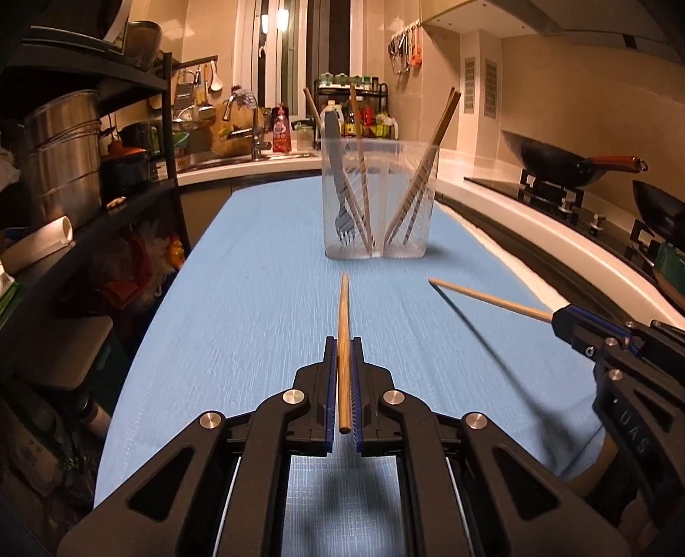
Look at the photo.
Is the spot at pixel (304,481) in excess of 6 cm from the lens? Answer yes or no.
Yes
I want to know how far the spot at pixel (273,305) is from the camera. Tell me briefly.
It's 26.5 cm away.
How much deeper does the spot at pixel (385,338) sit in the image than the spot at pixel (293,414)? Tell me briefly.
15.8 cm.
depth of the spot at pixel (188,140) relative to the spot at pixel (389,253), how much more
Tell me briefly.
Close to 75.2 cm.
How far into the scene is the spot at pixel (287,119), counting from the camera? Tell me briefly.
That's 124.6 cm.
